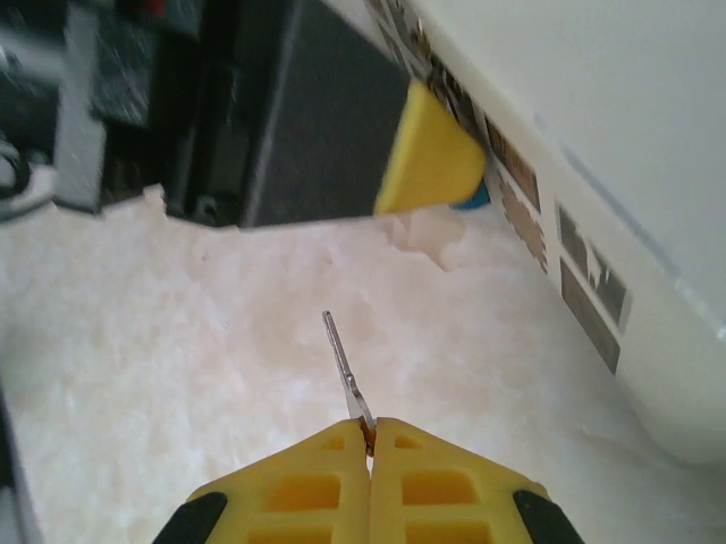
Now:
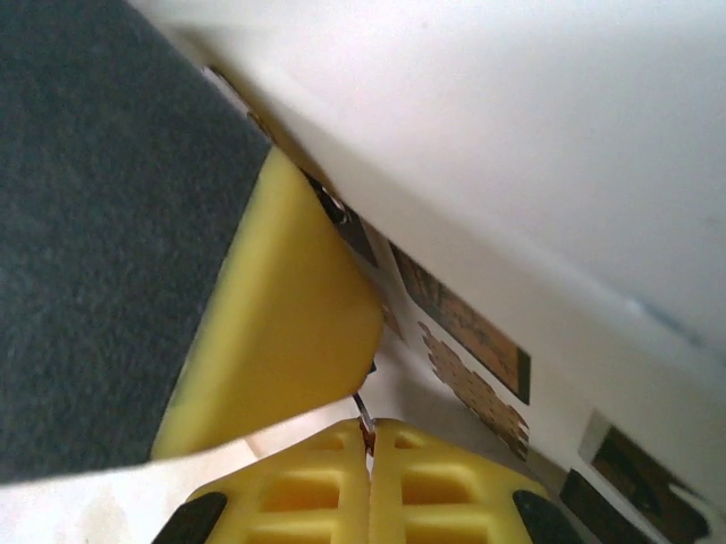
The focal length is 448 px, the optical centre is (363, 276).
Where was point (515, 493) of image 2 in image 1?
on the gripper
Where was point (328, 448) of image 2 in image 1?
on the gripper
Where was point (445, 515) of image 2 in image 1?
on the gripper
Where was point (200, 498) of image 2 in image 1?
on the gripper
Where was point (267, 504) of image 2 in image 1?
on the gripper
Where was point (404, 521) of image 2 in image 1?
on the gripper
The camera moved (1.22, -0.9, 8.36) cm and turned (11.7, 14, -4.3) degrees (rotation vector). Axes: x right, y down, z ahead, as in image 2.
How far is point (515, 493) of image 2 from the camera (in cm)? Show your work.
In image 1: it moves with the camera, so can't triangulate
Depth ≈ 6.3 cm
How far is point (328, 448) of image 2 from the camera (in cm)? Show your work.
In image 1: it moves with the camera, so can't triangulate
Depth ≈ 8.0 cm
